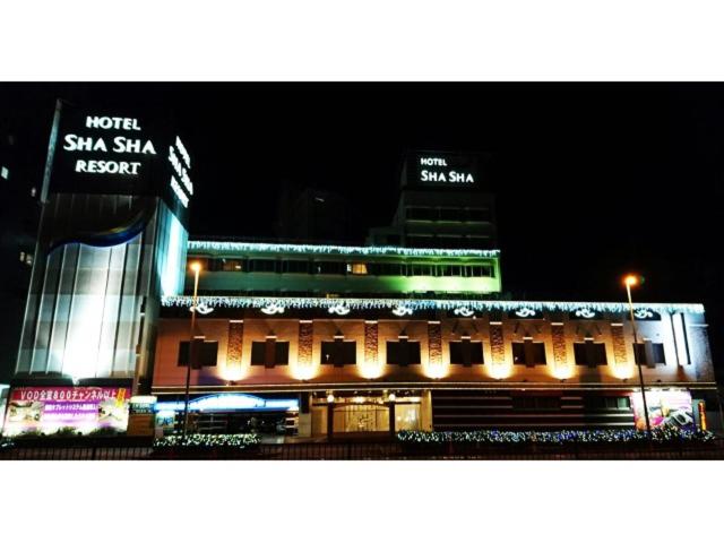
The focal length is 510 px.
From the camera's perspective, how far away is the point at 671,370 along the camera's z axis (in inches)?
1539

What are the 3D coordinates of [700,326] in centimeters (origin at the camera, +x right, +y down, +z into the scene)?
(2702, 438, 4044)

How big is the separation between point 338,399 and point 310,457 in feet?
45.7

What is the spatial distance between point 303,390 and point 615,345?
24.2 metres

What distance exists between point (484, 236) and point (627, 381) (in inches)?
777

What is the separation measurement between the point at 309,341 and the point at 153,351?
1117cm

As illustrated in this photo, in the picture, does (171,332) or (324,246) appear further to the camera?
(324,246)

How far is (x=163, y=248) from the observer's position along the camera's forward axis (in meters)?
38.5

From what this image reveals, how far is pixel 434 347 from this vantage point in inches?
1499

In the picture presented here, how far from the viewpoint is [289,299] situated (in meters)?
37.7

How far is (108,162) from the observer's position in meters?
37.1

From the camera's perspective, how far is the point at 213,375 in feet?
119

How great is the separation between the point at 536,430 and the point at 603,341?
8975 mm

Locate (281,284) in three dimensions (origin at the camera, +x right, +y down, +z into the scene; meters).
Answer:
(-7.55, 1.21, 47.31)

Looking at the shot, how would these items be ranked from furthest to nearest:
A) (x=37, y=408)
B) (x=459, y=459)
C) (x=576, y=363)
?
1. (x=576, y=363)
2. (x=37, y=408)
3. (x=459, y=459)

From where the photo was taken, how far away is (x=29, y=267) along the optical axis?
5156 centimetres

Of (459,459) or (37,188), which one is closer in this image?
(459,459)

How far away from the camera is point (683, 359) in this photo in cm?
3941

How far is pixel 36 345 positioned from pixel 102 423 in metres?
7.15

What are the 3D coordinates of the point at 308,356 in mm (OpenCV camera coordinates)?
(-3922, 6233, 37000)

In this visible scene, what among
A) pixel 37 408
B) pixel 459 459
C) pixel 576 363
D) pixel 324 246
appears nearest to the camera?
pixel 459 459

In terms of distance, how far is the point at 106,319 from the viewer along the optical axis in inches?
1378
